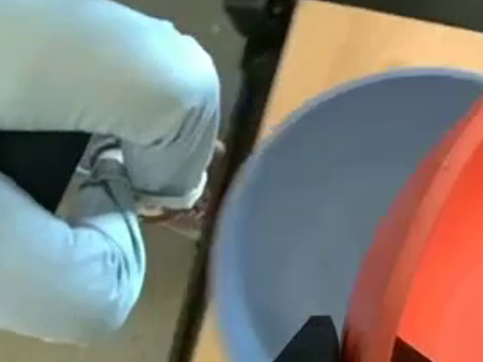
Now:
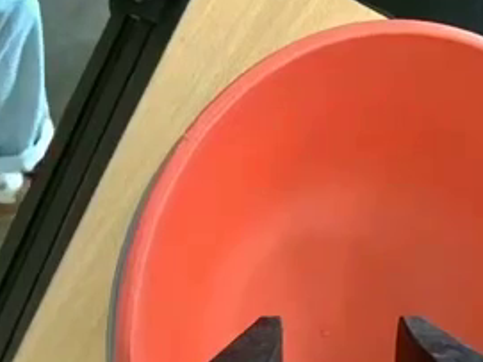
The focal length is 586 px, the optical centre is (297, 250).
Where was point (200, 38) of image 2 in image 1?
[295, 81]
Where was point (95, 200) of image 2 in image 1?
hidden
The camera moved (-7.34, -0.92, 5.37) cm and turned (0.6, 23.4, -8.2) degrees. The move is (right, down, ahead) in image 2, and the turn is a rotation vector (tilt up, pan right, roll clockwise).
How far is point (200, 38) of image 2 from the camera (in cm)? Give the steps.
In image 1: (295, 81)
Lens distortion: small
With the camera's turn undone = (295, 81) rotated by (-0.6, -23.4, 8.2) degrees = (69, 58)
Parallax in x = 69 - 200 = -131 px
Pixels from centre = 69 - 297 = -228 px
Depth = (focal length * move right - pixels from centre * move ahead) / parallax = (586 * (-7.34) - (-228) * 5.37) / (-131) = (-4301.24 - (-1224.36)) / (-131) = -3076.88 / (-131) = 23.5 cm
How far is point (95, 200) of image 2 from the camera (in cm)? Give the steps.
In image 1: hidden, so can't triangulate
Depth by eye ≈ 22.0 cm
